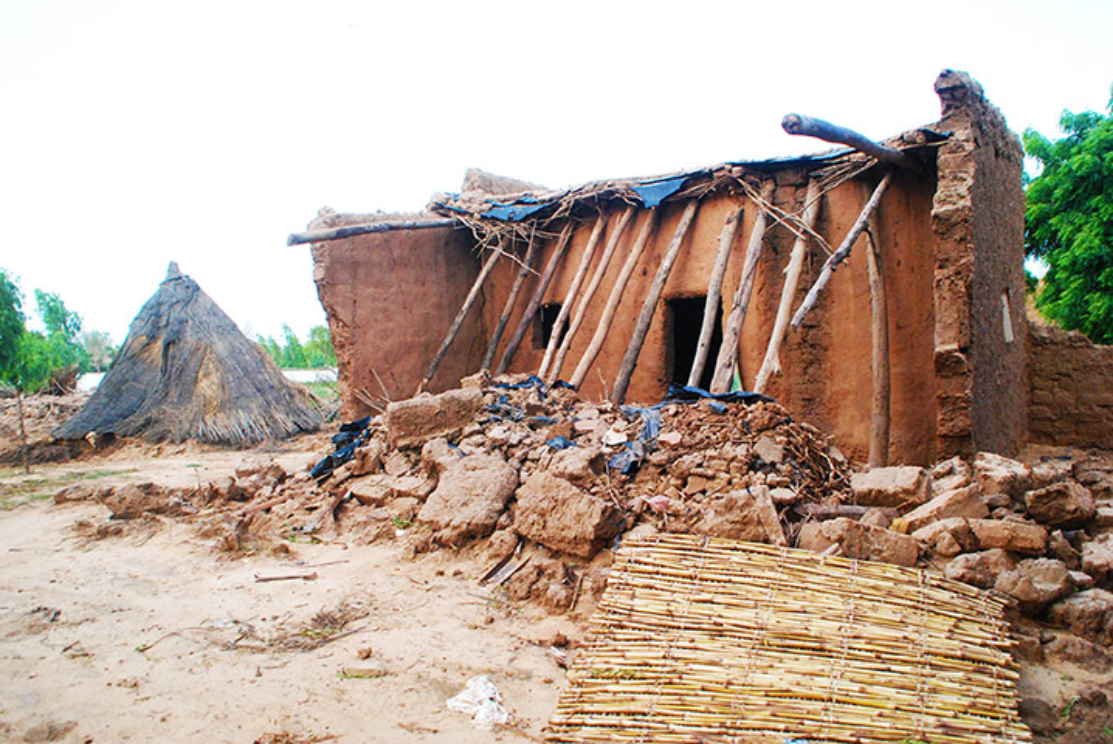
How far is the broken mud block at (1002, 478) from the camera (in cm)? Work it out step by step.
Endpoints: (975, 475), (1031, 475)
Actual size ≈ 29.3 cm
Size in pixels = 1031 - 975 = 56 px
Focal length ≈ 690 px
Depth = focal length · actual size / size in pixels = 690 · 29.3 / 56 = 361.0 cm
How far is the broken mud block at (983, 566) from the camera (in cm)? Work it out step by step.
Endpoints: (943, 572), (1014, 563)
Actual size ≈ 33.2 cm
Size in pixels = √((1014 - 943)² + (572 - 563)²) = 72 px
Depth = focal length · actual size / size in pixels = 690 · 33.2 / 72 = 318.2 cm
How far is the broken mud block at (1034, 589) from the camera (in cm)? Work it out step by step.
Endpoints: (1003, 597), (1063, 562)
Actual size ≈ 30.8 cm
Size in pixels = √((1063 - 1003)² + (597 - 562)²) = 69 px
Depth = focal length · actual size / size in pixels = 690 · 30.8 / 69 = 308.0 cm
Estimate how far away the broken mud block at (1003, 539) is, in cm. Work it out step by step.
Endpoints: (970, 529), (1048, 538)
Actual size ≈ 37.0 cm
Size in pixels = √((1048 - 970)² + (538 - 529)²) = 79 px
Depth = focal length · actual size / size in pixels = 690 · 37.0 / 79 = 323.2 cm
